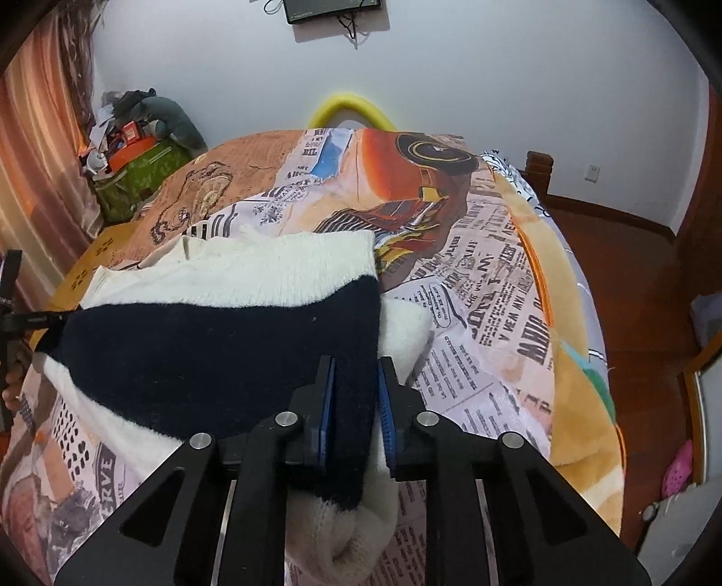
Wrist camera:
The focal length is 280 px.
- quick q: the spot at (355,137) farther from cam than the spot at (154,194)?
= no
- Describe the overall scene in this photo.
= A robot gripper reaches over a bed covered with a newspaper-print sheet, where a dark navy and white knitted garment is laid out. Behind it are a pale wall, a curtain and a pile of assorted items on the left, and a reddish-brown floor is visible on the right.
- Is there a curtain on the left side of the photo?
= Yes, there is.
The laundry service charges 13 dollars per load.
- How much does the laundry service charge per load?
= The laundry service charges 13 dollars per load.
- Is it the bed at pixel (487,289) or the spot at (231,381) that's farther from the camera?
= bed at pixel (487,289)
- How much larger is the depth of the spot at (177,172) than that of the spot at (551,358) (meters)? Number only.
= 0.455
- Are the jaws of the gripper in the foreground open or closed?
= Open
